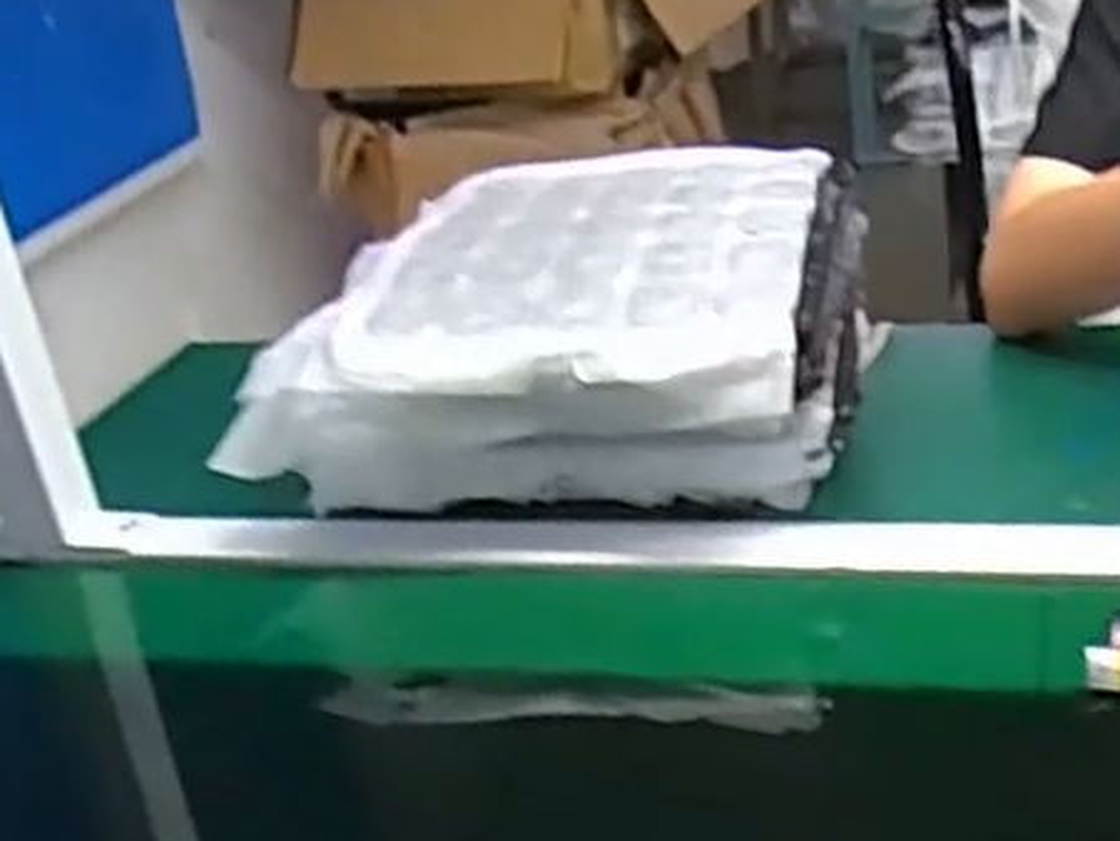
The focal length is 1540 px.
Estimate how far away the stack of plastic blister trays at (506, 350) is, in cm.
92.7
